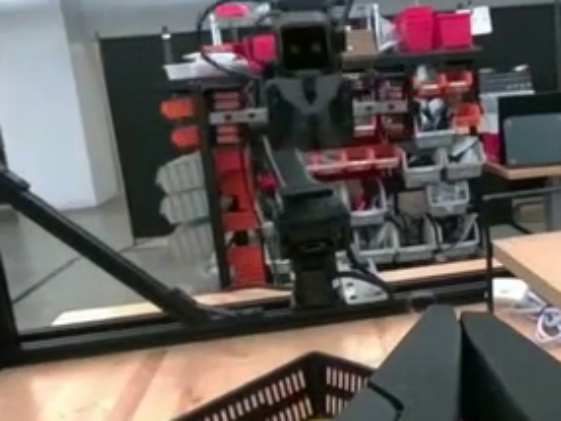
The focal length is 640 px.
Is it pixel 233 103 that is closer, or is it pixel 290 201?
pixel 290 201

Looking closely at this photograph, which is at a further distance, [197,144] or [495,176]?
[197,144]

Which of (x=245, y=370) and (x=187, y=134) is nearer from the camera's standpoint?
(x=245, y=370)

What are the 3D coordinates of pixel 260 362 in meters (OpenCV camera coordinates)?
(-0.018, 0.158, 0.668)

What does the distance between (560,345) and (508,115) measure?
1.749 metres

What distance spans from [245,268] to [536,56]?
2883 millimetres

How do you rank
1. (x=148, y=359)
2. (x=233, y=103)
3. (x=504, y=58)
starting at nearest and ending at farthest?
(x=148, y=359) → (x=233, y=103) → (x=504, y=58)

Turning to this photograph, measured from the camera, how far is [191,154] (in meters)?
2.837

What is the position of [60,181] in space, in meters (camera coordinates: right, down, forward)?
(-1.554, -0.202, 4.924)

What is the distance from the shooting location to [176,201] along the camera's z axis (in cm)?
289.6

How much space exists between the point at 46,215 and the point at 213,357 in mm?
241

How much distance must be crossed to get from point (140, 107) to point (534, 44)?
8.926 ft

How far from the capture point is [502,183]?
7.421 ft

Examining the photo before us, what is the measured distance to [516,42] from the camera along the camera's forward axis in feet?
14.375

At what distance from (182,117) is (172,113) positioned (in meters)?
0.044

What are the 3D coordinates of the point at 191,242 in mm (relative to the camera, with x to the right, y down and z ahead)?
(-381, 147, 2951)

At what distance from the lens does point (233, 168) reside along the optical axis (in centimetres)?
274.2

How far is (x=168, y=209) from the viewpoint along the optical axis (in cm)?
291.8

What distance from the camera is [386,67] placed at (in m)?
2.226

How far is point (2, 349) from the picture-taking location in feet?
2.508

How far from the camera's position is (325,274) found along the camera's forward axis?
755 millimetres

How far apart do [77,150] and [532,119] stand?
140.73 inches

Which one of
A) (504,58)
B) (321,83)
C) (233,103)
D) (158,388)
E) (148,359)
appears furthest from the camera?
(504,58)
